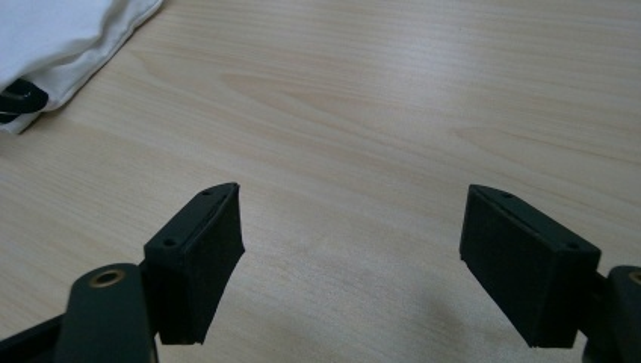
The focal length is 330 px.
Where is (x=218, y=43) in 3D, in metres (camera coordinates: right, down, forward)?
(-0.072, -0.099, 0.233)

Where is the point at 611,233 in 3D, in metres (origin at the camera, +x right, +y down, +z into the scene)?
(0.116, 0.021, 0.130)

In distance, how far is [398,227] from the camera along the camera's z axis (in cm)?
13.9

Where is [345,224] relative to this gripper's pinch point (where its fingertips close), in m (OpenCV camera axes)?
(0.002, 0.012, 0.030)

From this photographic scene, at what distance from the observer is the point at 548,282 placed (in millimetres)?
66

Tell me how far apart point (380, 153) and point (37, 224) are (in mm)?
169

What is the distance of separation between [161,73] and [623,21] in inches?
11.70

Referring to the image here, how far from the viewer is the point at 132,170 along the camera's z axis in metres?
0.170

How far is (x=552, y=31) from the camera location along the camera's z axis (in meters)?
0.206

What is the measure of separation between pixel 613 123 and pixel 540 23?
0.296 feet

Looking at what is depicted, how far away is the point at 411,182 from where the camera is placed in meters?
0.152

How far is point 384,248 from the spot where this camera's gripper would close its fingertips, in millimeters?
35

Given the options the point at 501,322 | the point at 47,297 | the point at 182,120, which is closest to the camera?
the point at 501,322

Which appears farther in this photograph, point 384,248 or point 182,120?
point 182,120

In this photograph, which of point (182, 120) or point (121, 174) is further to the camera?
point (182, 120)

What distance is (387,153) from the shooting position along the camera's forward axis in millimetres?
163

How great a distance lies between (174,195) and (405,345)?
0.121 meters

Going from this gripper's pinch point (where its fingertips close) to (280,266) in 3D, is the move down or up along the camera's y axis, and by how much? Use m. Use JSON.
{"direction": "down", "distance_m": 0.028}

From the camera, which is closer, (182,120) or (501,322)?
(501,322)

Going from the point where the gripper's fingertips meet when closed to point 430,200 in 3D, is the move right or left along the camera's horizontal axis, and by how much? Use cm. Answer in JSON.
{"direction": "right", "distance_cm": 4.0}

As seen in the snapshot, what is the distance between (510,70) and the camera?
0.189 meters

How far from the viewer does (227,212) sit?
8.5 centimetres

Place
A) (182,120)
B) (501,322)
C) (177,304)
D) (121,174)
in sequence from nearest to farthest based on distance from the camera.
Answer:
(177,304) → (501,322) → (121,174) → (182,120)

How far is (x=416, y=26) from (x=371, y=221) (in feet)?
0.502

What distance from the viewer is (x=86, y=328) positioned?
0.163ft

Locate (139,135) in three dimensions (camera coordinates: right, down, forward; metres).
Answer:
(-0.102, -0.026, 0.186)

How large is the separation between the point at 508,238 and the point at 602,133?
128 millimetres
